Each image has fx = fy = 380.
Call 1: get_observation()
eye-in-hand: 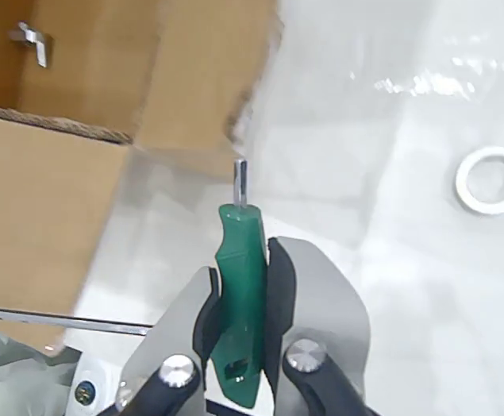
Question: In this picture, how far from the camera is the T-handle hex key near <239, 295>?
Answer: 0.116 meters

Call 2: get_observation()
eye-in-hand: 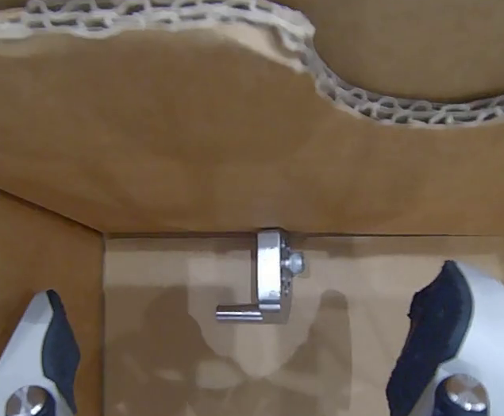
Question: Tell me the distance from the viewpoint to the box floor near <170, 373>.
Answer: 0.178 meters

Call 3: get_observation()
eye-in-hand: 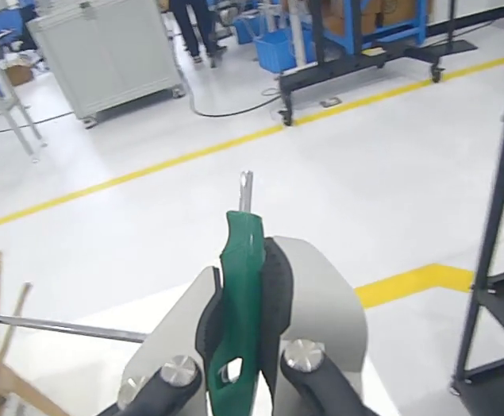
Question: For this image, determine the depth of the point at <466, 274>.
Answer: 1.199 meters

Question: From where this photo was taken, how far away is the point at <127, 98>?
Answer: 3.175 meters

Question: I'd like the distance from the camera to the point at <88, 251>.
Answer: 1.850 meters

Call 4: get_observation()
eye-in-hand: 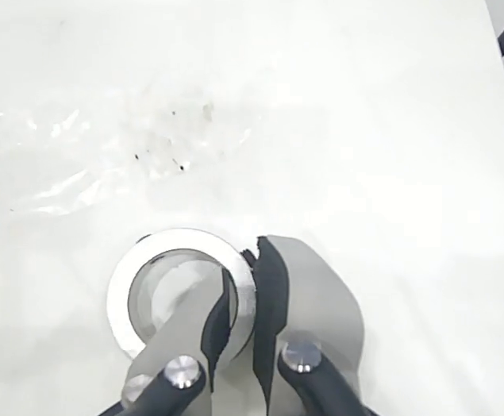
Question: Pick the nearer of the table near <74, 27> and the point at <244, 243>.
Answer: the point at <244, 243>

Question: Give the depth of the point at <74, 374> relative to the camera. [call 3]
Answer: 0.493 meters

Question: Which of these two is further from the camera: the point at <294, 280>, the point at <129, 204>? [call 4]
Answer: the point at <129, 204>

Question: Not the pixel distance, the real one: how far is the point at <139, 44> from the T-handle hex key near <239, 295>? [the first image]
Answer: 0.361 meters

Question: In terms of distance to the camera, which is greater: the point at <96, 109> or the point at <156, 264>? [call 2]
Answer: the point at <156, 264>

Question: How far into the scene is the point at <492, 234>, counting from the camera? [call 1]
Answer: 0.287 meters

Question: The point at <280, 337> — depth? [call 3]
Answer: 0.095 meters

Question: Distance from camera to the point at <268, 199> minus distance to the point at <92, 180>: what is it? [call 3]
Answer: -0.587 meters

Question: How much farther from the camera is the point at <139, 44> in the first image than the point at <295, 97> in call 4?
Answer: 0.257 meters

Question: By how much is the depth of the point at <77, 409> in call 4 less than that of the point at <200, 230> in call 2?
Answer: 0.057 meters

